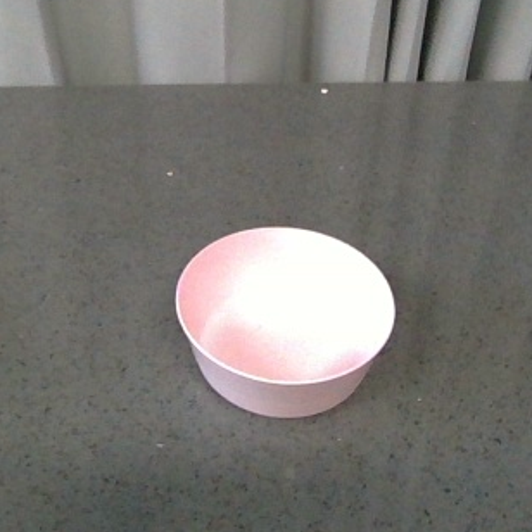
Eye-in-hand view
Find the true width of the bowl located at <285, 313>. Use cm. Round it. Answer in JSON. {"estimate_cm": 12}
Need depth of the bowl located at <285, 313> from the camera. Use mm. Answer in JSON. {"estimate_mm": 441}
